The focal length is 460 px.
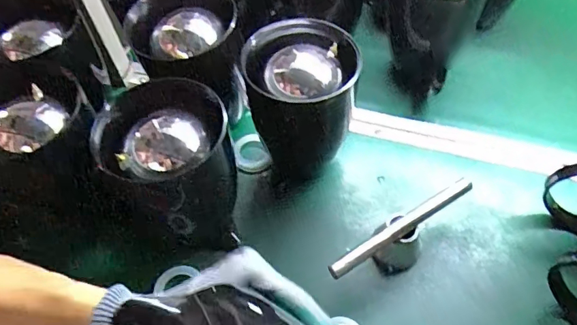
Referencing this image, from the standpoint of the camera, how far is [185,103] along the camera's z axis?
47.5 cm

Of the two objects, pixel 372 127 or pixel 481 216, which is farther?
pixel 372 127

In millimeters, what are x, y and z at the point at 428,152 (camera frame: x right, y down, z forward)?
(201, -15, 652)

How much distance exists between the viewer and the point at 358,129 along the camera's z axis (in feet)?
2.168

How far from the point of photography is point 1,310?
320mm

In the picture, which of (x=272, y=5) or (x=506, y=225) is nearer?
(x=506, y=225)

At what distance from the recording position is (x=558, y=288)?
48.3 cm

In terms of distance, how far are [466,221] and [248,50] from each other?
0.341 meters

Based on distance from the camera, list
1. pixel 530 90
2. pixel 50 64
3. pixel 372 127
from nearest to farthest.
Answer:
pixel 50 64
pixel 372 127
pixel 530 90

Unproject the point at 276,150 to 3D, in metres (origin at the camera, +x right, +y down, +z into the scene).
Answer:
(-0.014, -0.016, 0.589)

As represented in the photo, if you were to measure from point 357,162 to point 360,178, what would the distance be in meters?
0.024

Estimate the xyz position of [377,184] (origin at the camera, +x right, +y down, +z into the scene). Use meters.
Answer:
(0.121, 0.029, 0.617)

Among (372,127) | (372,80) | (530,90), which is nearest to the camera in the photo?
(372,127)

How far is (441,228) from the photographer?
0.571 meters

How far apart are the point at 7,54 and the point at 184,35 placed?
0.203m

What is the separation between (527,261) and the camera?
1.820 ft

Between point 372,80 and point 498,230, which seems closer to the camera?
point 498,230

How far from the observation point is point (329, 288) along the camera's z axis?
0.554 meters

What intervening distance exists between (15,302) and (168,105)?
23.1cm

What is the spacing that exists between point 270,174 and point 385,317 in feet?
0.774

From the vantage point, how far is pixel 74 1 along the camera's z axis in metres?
0.560

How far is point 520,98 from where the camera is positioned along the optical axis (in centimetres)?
105.3

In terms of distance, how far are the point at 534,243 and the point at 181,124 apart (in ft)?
1.480
